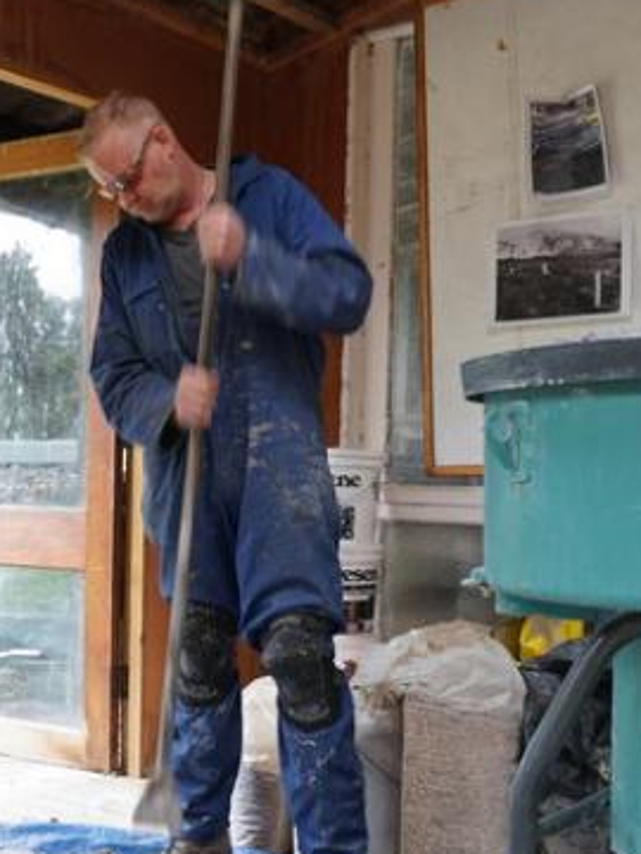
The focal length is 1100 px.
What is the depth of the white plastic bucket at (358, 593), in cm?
281.4
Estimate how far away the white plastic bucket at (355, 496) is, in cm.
284.8
